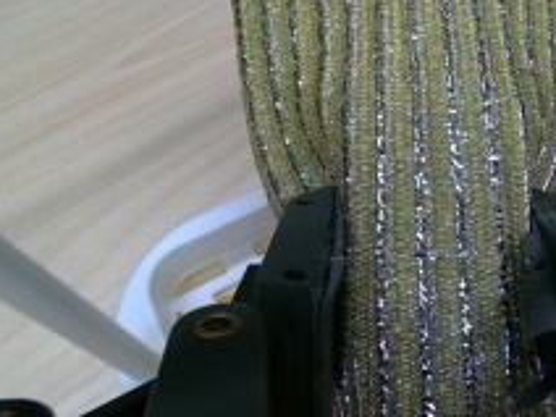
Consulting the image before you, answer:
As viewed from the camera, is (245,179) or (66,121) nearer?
(245,179)

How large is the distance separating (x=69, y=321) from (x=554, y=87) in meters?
0.100

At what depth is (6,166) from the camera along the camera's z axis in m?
0.218

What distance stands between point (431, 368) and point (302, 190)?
4.4 cm

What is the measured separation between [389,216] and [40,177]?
156 millimetres

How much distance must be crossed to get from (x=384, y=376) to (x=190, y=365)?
0.033m

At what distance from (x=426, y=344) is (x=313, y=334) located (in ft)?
0.067

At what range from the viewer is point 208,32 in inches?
9.17

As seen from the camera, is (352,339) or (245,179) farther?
(245,179)

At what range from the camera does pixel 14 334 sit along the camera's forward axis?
185 mm

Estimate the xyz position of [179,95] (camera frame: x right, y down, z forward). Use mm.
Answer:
(-35, -42, 220)

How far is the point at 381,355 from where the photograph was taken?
86 mm

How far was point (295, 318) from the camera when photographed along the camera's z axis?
0.075 meters

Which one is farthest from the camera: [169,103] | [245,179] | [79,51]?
[79,51]

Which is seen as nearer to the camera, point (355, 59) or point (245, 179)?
point (355, 59)

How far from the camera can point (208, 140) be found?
0.206m

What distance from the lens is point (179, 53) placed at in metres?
0.230

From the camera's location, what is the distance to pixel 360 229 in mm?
92

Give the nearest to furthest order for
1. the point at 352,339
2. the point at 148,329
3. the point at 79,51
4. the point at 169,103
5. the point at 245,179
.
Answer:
the point at 352,339, the point at 148,329, the point at 245,179, the point at 169,103, the point at 79,51

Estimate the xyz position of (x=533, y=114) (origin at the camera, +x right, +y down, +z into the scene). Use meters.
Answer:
(0.048, -0.018, 0.101)

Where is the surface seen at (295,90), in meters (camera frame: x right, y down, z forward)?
(0.004, -0.023, 0.110)

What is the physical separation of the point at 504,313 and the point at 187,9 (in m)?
0.198

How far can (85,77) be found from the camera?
233 millimetres
